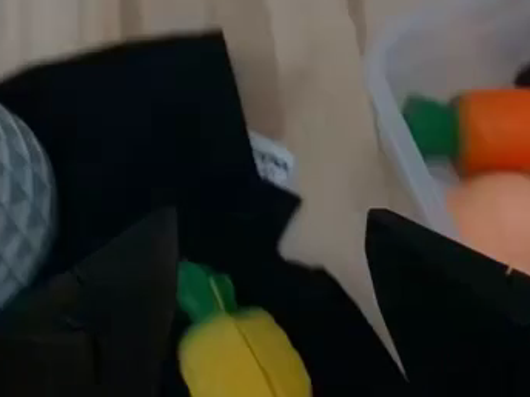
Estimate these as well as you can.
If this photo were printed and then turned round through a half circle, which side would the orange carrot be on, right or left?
left

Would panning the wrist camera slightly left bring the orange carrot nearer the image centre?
no

